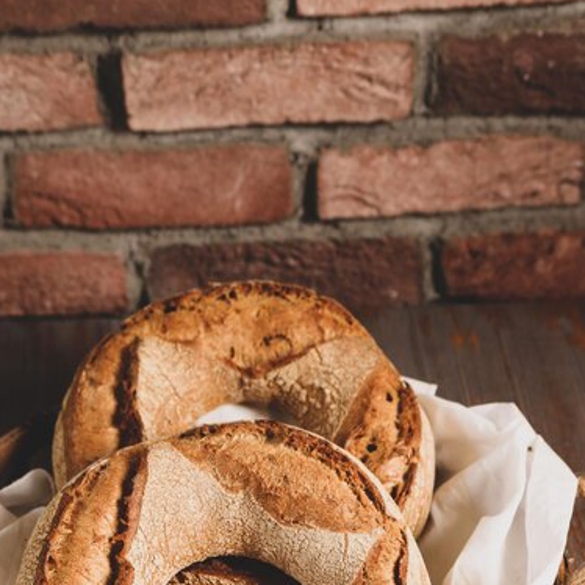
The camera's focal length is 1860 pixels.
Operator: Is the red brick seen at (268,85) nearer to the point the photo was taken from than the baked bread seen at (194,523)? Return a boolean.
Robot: False
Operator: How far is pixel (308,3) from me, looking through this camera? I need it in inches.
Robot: 53.5 inches
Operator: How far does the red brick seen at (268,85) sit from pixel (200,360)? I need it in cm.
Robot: 28.6 centimeters
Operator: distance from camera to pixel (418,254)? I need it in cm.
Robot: 150.5 centimeters
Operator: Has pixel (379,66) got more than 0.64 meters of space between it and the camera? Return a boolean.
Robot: True
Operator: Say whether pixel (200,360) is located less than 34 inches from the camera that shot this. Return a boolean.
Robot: False
